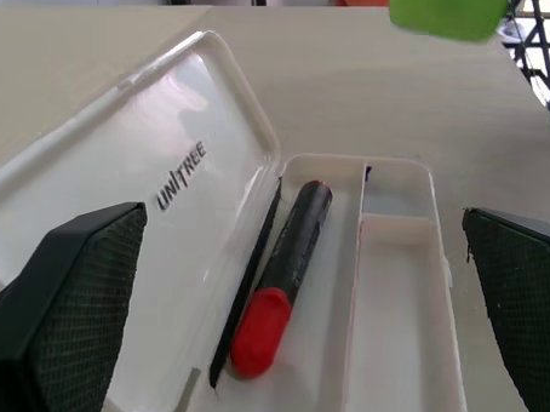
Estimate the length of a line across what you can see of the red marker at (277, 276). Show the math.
Real span ≈ 1.7 cm
Opposite edges: (263, 271), (300, 286)
Span in pixels = sqrt((300 - 263)^2 + (286 - 271)^2) = 40 px
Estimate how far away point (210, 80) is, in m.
0.24
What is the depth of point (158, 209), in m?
0.17
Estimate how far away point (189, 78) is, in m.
0.22
